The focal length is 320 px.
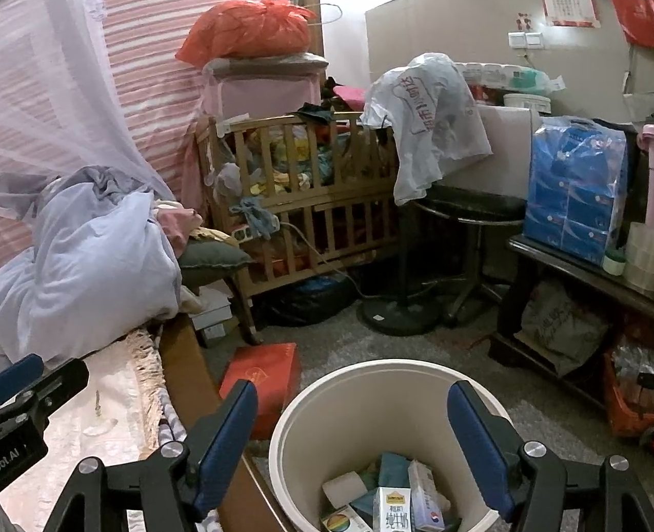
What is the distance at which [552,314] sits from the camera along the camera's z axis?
2.488 ft

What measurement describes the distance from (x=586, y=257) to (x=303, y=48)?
128.2 cm

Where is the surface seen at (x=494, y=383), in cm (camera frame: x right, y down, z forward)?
(53.7, 36.8, 86.0)

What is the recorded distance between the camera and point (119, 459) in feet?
0.86

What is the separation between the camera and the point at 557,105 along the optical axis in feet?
3.08

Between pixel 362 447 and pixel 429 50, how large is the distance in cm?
191.0

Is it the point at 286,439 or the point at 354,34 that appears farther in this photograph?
the point at 354,34

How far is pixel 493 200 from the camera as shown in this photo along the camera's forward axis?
96.6 centimetres

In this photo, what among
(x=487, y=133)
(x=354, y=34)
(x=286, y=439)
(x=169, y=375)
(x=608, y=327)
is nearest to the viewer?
(x=286, y=439)

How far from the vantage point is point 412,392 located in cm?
39.5

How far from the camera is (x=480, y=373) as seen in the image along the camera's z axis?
3.012ft

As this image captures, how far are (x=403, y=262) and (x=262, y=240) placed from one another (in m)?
0.55

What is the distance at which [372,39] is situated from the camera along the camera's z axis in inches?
70.07

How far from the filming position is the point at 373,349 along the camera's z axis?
3.672ft

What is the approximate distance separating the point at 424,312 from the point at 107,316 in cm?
111.6

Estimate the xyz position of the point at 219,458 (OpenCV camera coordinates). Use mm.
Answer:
(-33, 55, 77)

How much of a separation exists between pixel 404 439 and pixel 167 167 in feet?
5.22

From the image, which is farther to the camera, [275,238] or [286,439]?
[275,238]

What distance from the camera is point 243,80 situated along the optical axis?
112.8 centimetres

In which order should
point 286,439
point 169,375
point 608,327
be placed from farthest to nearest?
point 608,327
point 169,375
point 286,439

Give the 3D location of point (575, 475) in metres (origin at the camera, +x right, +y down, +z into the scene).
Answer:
(0.068, 0.055, 0.051)

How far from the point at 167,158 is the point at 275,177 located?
767 mm

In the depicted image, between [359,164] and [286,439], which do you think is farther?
[359,164]
